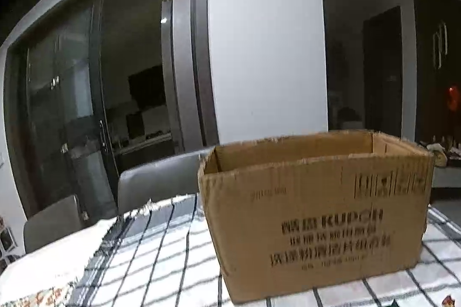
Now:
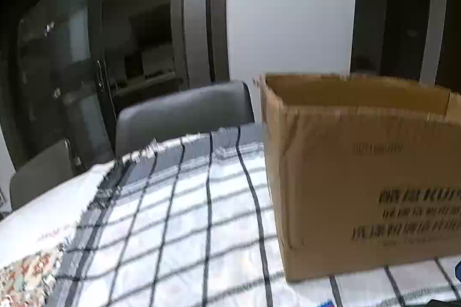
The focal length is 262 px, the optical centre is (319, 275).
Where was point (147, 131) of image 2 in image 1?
[143, 191]
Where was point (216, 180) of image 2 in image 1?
[195, 233]
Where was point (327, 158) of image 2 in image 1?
[233, 205]
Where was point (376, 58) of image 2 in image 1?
[360, 107]
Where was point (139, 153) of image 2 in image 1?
[137, 211]
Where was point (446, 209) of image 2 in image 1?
[350, 231]
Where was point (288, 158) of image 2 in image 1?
[209, 208]
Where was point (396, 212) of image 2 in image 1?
[301, 239]
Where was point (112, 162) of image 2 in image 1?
[115, 218]
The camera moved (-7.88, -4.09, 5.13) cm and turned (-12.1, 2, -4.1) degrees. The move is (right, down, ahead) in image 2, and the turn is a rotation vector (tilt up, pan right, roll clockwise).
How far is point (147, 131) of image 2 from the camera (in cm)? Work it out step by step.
Match in image 1: (143, 191)
Lens distortion: too large to triangulate
Depth by eye ≈ 46.4 cm
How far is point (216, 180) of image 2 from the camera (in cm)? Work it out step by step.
Match in image 1: (195, 233)
Lens distortion: too large to triangulate
Depth by eye ≈ 34.5 cm
